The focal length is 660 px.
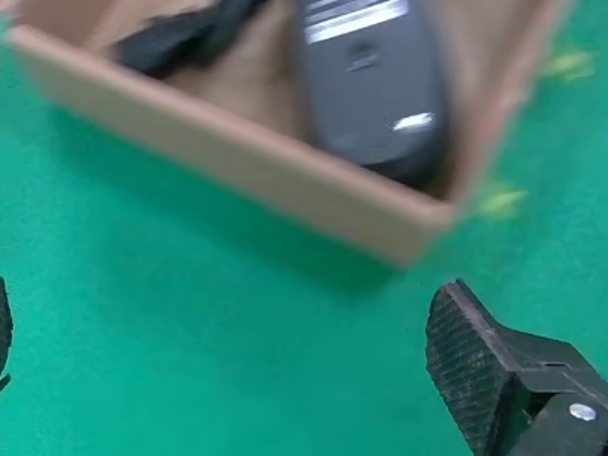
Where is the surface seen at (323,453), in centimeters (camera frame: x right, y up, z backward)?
(0.7, -8.4, -24.6)

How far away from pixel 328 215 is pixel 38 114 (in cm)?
13.9

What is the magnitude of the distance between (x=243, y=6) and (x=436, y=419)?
0.590ft

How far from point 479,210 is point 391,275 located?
4.5cm

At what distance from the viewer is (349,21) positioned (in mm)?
254

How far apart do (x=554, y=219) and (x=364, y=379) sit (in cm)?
9.9

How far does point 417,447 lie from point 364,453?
1.9cm

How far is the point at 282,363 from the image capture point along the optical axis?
257 mm

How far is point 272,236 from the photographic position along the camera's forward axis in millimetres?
272

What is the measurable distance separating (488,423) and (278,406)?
13.1 cm

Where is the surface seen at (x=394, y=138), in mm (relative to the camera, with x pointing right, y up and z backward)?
(30, 31, -238)

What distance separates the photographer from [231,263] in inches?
10.57

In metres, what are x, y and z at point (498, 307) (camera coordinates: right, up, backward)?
(0.073, -0.031, -0.268)

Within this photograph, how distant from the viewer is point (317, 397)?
0.253m

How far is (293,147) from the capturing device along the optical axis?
0.735ft

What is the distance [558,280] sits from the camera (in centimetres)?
27.2

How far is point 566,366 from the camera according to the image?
0.130 meters

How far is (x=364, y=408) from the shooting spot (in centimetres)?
25.3
